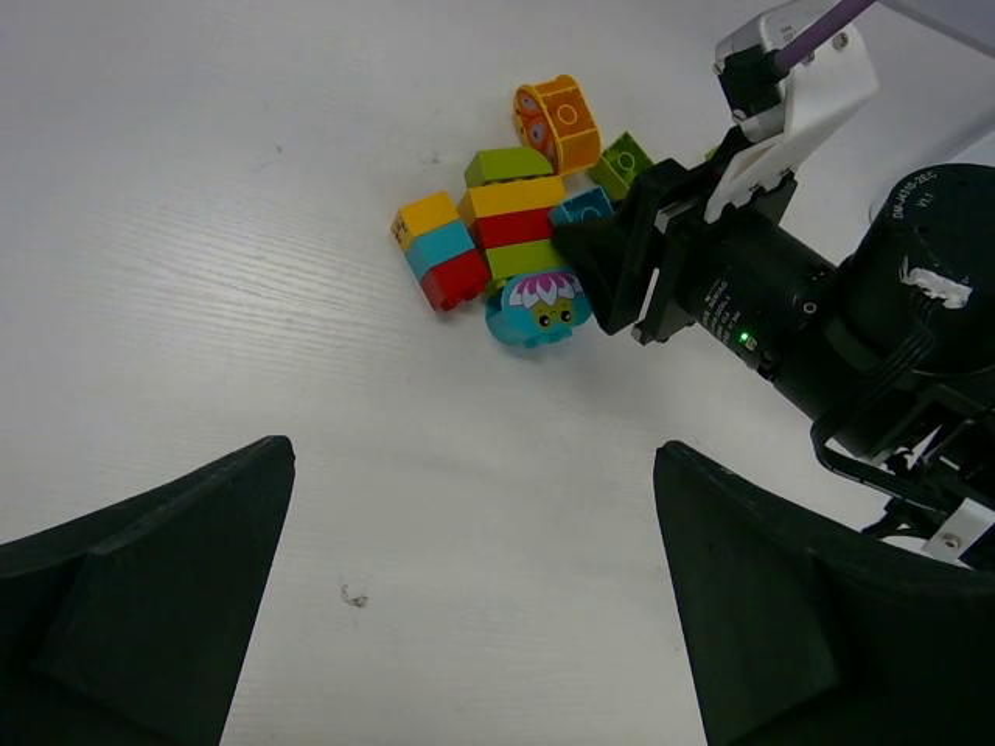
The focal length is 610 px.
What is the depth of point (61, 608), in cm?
7.1
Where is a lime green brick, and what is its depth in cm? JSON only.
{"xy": [506, 163], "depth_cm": 36.7}
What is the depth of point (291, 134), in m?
0.361
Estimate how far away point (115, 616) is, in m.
0.081
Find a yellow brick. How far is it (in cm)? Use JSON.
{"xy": [429, 213], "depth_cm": 34.9}
